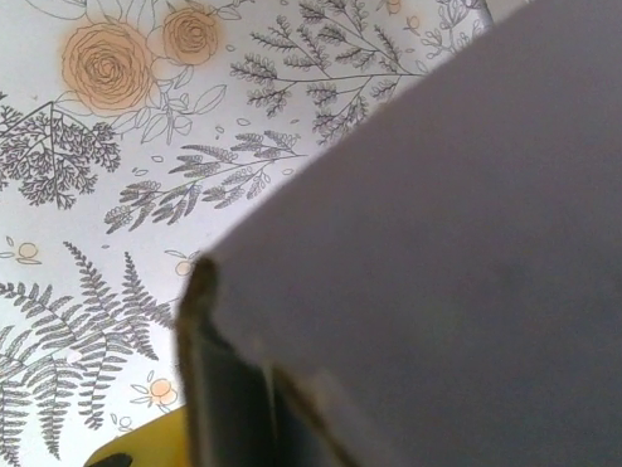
**Estimate how far the spot at pixel (219, 87) lies from the spot at pixel (121, 87) in the physical scene. I need it in centimeters. Use a full sentence.**
The straight-line distance between the spot at pixel (121, 87) and the spot at pixel (219, 87) is 4.7 cm.

**Estimate how far the spot at pixel (90, 315) lies from the spot at pixel (15, 427) in the physical scene. I need it in centimeters. Use a full sentence.**
The straight-line distance between the spot at pixel (15, 427) and the spot at pixel (90, 315) is 6.4 cm.

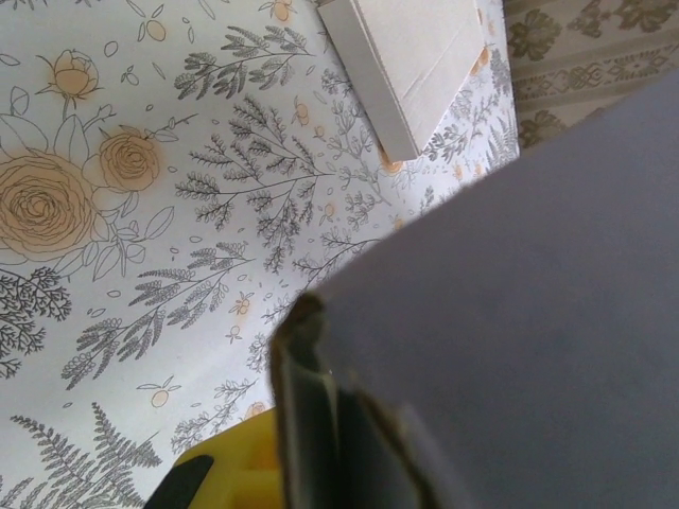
**Estimate how far the spot at pixel (264, 267) lies from the spot at pixel (161, 293) in the physical scene. I need it in centimeters. Use a full sentence.**
The straight-line distance between the spot at pixel (161, 293) and the spot at pixel (264, 267) is 6.6 cm.

**Estimate how far the spot at pixel (33, 351) lies from the spot at pixel (135, 279) in the physical scene. I need it in centimeters. Use a full sentence.**
The straight-line distance between the spot at pixel (135, 279) and the spot at pixel (33, 351) is 4.8 cm.

